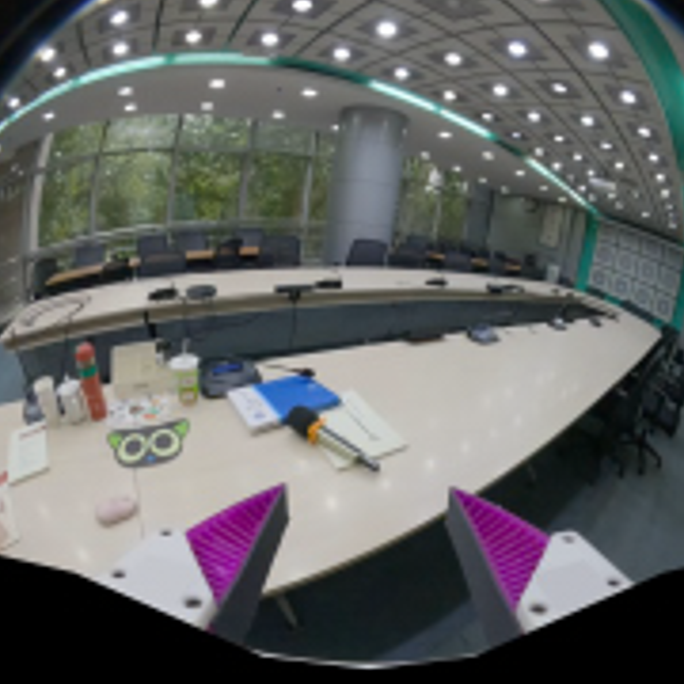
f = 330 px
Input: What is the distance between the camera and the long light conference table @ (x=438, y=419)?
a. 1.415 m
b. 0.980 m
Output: b
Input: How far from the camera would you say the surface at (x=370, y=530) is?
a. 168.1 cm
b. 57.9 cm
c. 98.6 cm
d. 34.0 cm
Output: b
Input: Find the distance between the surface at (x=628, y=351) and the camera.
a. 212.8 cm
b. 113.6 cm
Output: a
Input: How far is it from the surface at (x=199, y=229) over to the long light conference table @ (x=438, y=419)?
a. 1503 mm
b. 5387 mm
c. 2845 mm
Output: b
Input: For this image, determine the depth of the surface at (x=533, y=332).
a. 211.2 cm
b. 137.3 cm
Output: a
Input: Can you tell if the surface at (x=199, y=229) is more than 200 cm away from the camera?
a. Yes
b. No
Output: a
